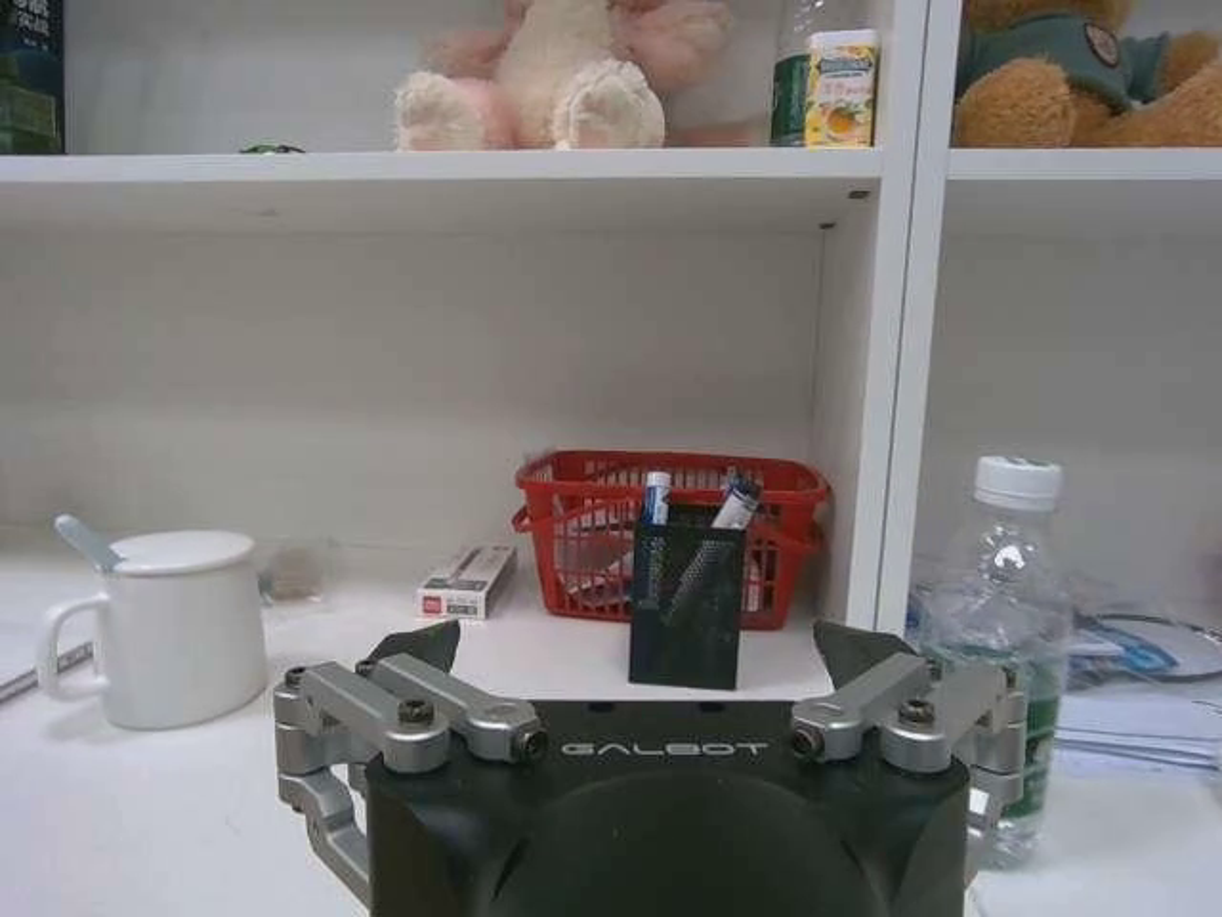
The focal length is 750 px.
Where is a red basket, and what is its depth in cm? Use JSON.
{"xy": [579, 514], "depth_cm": 57.4}
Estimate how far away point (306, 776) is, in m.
0.167
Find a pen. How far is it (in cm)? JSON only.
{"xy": [79, 654], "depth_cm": 50.2}
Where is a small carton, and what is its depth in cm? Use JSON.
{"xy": [464, 587], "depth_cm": 61.4}
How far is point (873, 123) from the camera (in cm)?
48.4
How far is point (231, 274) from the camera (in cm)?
77.5
